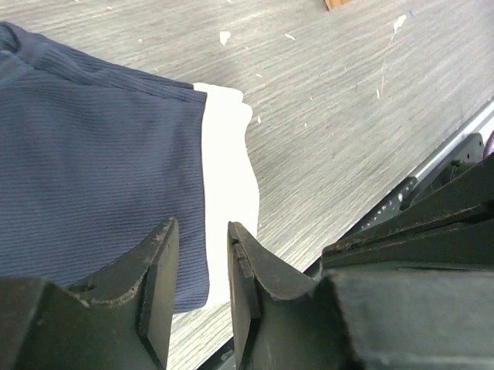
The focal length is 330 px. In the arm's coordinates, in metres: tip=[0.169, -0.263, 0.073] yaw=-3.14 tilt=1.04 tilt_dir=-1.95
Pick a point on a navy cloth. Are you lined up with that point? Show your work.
Navy cloth: pixel (42, 162)
Where the gripper would land if lowered straight down: (148, 221)
Error right in the picture ~ -0.059 m
Error up in the picture ~ 0.031 m
Picture right, in the arm's axes = (cos(yaw), sin(yaw)) = (cos(-3.14), sin(-3.14)) = (-1.000, -0.002)
Picture up, in the arm's axes = (-sin(yaw), cos(yaw)) = (0.002, -1.000)
Move = error right * picture right + error up * picture up = -0.059 * (-1.000, -0.002) + 0.031 * (0.002, -1.000) = (0.059, -0.031) m
Goal = tip + move = (0.169, -0.263) + (0.059, -0.031) = (0.228, -0.294) m
Distance to move = sqrt(0.059**2 + (-0.031)**2) = 0.067 m
Lined up (within 0.02 m)? 0.067 >= 0.02, so no
